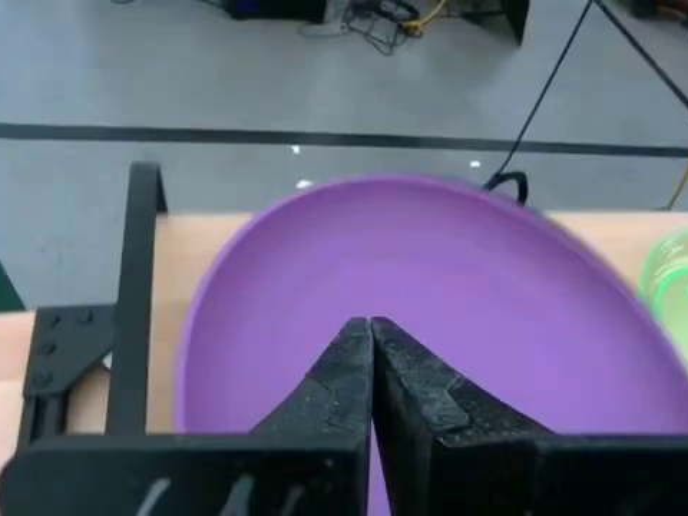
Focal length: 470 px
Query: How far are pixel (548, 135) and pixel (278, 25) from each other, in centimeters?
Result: Estimated: 130.5 cm.
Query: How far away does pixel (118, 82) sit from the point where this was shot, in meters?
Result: Around 1.704 m.
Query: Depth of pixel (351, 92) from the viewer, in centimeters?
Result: Its depth is about 196.3 cm.
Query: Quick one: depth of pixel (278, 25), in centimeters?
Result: I'd estimate 213.1 cm.
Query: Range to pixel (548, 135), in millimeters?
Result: Somewhere near 2019 mm.
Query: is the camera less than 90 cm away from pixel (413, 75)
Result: no
